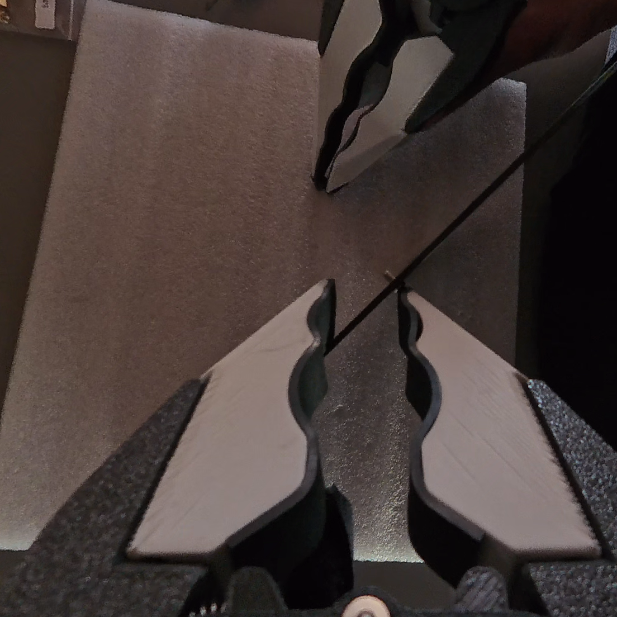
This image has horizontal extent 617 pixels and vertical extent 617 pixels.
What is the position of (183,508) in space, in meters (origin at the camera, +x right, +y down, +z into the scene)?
(-0.018, 0.031, 0.070)

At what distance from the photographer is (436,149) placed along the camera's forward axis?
28.9cm

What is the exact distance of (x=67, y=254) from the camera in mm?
277

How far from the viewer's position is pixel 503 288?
0.893ft

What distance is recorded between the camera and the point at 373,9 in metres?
0.220

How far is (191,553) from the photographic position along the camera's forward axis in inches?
2.51

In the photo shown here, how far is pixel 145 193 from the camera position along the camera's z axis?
11.16 inches

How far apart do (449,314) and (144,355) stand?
7.04 inches

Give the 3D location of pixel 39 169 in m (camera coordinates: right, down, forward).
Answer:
(-0.148, -0.077, 0.288)

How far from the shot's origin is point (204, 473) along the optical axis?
76 millimetres

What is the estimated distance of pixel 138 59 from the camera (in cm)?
30.0

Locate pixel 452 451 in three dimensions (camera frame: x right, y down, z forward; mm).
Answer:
(26, 25, 74)

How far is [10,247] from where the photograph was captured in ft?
0.915
